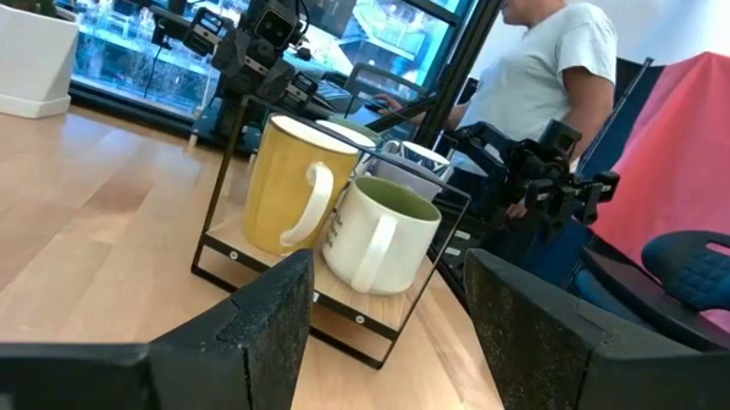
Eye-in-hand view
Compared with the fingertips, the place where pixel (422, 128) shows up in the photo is higher.
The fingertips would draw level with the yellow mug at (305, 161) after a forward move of 0.23 m.
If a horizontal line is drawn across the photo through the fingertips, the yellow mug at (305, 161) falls above it.
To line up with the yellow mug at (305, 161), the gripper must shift left.
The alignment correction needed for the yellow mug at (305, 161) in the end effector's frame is 0.05 m to the left and 0.03 m down.
